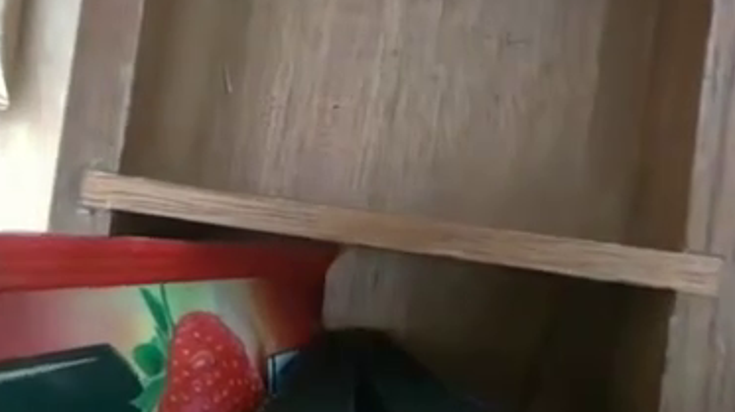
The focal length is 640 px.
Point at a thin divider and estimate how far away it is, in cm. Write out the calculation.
Pixel: (395, 231)
Edges: (81, 186), (719, 277)
Size in pixels = sqrt((719 - 81)^2 + (277 - 186)^2) = 644 px
True size: about 8.6 cm
Depth = focal length * true size / size in pixels = 640 * 8.6 / 644 = 8.5 cm
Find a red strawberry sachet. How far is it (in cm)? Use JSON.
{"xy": [71, 377], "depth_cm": 6.3}
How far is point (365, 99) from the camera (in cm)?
11.7
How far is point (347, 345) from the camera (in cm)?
9.7
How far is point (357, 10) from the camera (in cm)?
11.8
